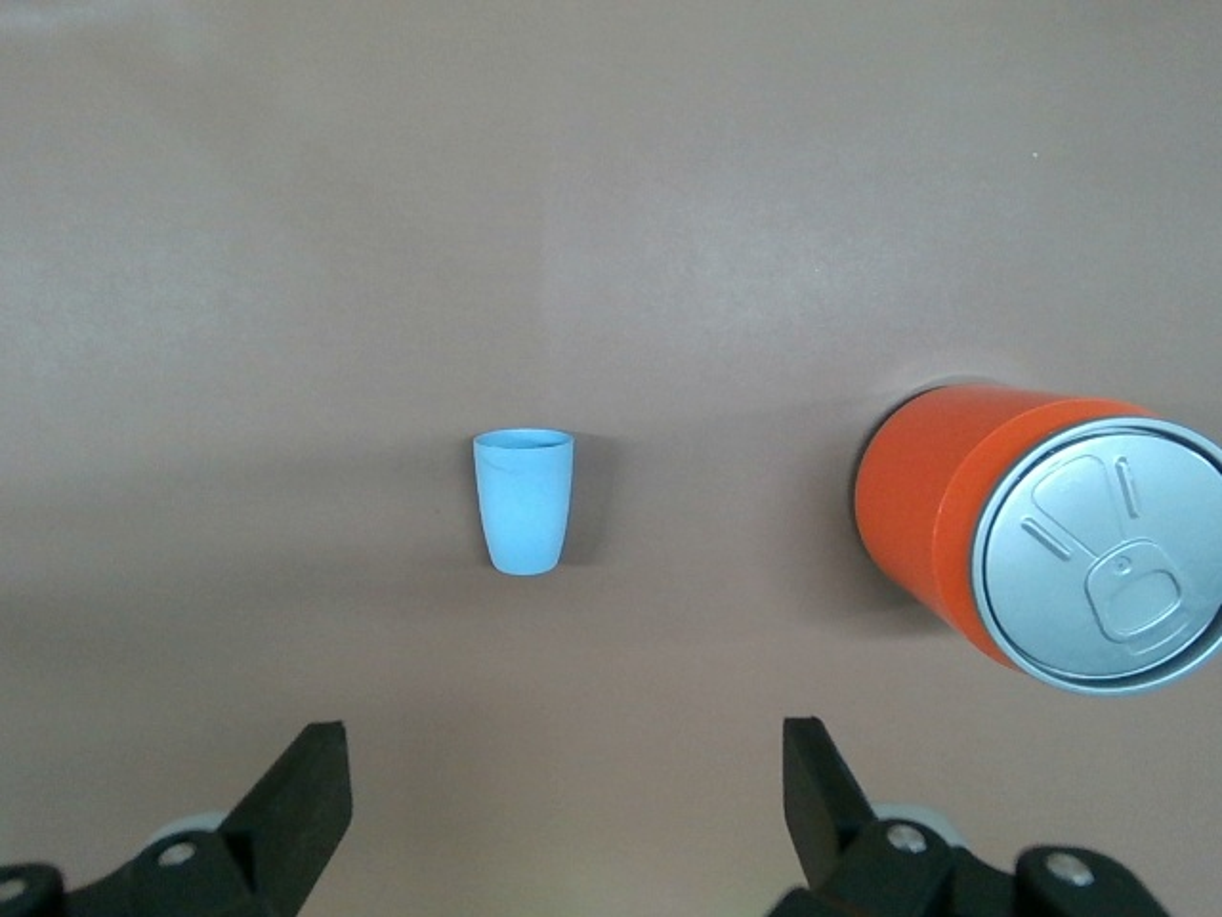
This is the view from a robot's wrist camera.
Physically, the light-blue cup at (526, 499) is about 11.9 centimeters in length.
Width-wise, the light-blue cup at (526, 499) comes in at 7.3 centimeters.
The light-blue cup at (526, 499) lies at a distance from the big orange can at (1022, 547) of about 33.1 centimeters.
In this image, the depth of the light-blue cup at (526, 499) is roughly 55.9 centimeters.
